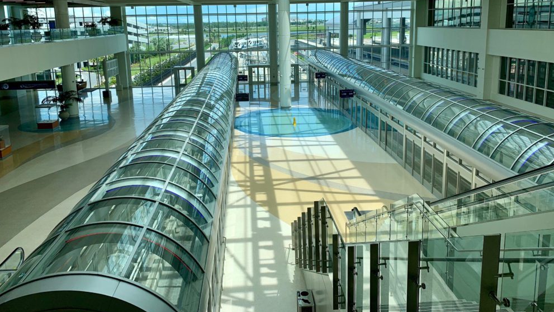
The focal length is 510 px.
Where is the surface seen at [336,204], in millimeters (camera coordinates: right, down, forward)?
(1604, 1316, 13794)

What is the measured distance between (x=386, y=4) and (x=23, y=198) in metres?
33.5

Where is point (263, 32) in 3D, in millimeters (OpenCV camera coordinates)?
(-1110, -10188, 42236)

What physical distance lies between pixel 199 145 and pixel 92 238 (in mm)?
4504

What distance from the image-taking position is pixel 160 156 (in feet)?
24.2

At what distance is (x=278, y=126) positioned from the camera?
79.7ft

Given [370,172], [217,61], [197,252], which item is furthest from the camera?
[217,61]

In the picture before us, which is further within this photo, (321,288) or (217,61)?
(217,61)

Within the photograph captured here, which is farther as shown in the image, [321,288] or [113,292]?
[321,288]

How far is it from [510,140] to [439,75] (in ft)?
82.0

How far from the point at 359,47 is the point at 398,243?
125 feet

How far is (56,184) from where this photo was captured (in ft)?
51.5

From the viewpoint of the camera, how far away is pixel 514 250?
3.45 meters

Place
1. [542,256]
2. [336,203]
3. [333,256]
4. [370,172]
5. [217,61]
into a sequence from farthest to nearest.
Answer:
[217,61]
[370,172]
[336,203]
[333,256]
[542,256]

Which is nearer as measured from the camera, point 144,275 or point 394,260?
point 144,275

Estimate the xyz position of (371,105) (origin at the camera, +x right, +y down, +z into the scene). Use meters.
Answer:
(4.00, -2.15, 21.56)

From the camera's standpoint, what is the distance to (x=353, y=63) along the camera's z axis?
29600 mm

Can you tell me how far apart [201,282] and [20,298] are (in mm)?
1942

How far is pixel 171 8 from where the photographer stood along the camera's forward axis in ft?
135

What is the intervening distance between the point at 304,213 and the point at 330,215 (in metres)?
2.60

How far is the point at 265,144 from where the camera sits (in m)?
20.9

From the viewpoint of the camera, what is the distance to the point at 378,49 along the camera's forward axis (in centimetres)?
4235

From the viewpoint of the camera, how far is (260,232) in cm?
1227
